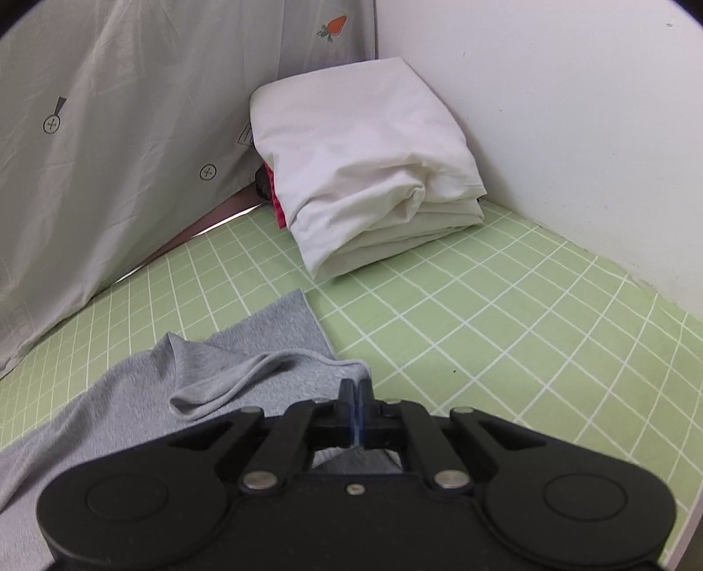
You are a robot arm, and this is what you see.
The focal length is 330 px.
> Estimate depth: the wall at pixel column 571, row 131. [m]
Approximately 0.272 m.
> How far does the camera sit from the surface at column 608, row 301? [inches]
Approximately 10.7 in.
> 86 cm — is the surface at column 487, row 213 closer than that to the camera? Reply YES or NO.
YES.
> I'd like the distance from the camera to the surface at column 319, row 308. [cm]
Approximately 32.3 cm.
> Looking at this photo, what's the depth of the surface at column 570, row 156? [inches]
Approximately 11.5 in.
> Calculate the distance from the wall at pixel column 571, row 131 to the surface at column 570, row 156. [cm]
Approximately 3.1 cm.
